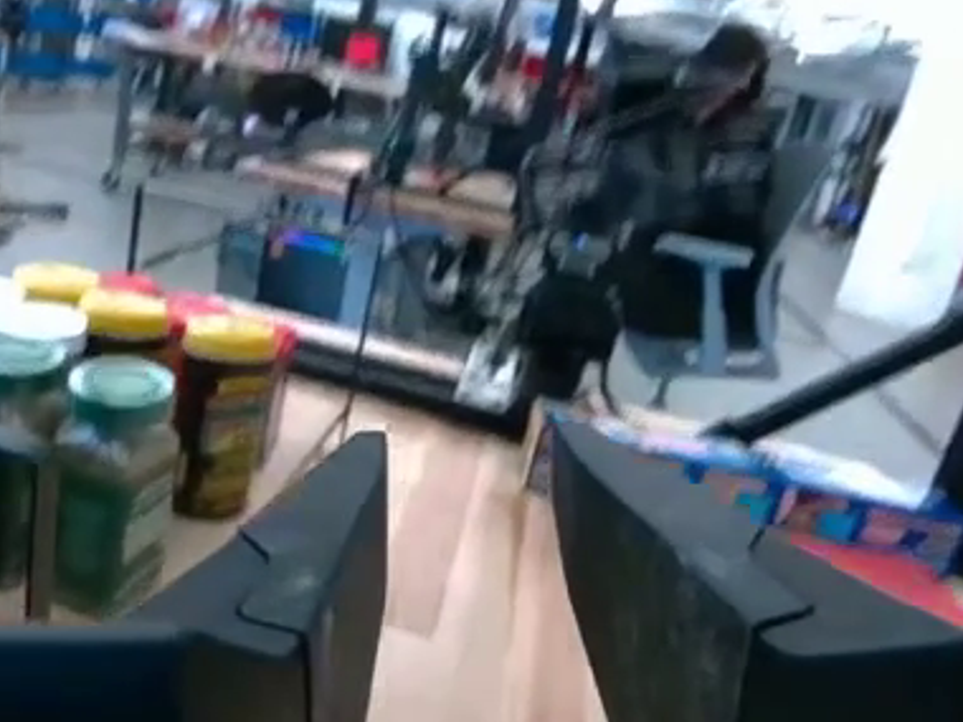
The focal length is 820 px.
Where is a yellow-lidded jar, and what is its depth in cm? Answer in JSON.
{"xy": [57, 282], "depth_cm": 45.2}
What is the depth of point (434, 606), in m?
0.489
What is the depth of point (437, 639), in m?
0.461
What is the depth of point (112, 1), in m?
4.256
